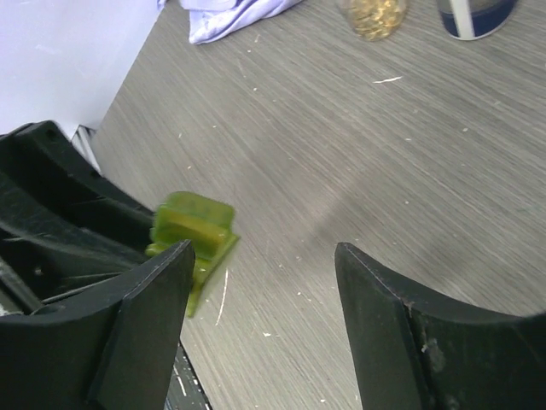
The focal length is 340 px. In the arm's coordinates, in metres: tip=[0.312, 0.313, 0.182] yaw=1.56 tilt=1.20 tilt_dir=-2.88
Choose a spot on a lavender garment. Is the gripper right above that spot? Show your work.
Lavender garment: at (209, 26)
Where the gripper would land: (379, 268)
Gap right in the picture ~ -0.187 m
Gap up in the picture ~ 0.323 m
Picture right, in the arm's axes = (cos(yaw), sin(yaw)) = (cos(1.56), sin(1.56)) = (0.011, 1.000)
Picture up, in the arm's axes = (-sin(yaw), cos(yaw)) = (-1.000, 0.011)
Move = gap right * picture right + gap up * picture up = -0.187 * (0.011, 1.000) + 0.323 * (-1.000, 0.011) = (-0.325, -0.183) m
New position = tip + move = (0.312, 0.313) + (-0.325, -0.183) = (-0.013, 0.130) m
Distance to move = sqrt((-0.325)**2 + (-0.183)**2) = 0.373 m
Lined up (within 0.02 m)? 0.373 >= 0.02, so no
